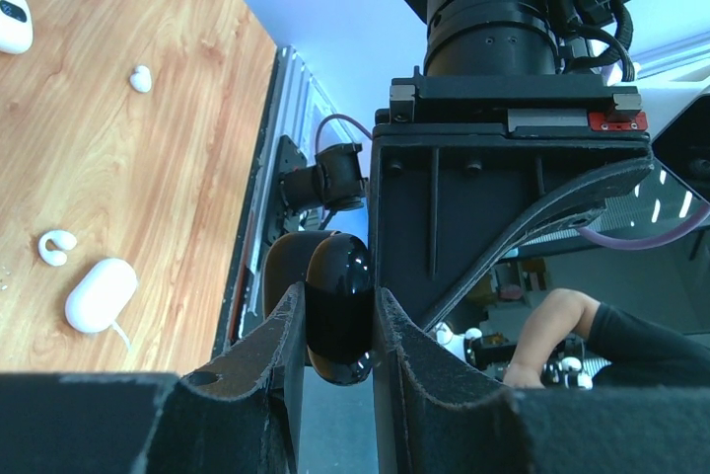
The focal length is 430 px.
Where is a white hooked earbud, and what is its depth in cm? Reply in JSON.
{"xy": [56, 245], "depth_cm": 33.2}
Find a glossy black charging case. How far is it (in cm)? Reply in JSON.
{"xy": [339, 302], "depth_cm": 13.4}
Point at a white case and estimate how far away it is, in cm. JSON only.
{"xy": [102, 293], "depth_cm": 34.0}
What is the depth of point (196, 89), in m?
0.528
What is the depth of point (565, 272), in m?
4.180
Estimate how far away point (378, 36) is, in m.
0.766
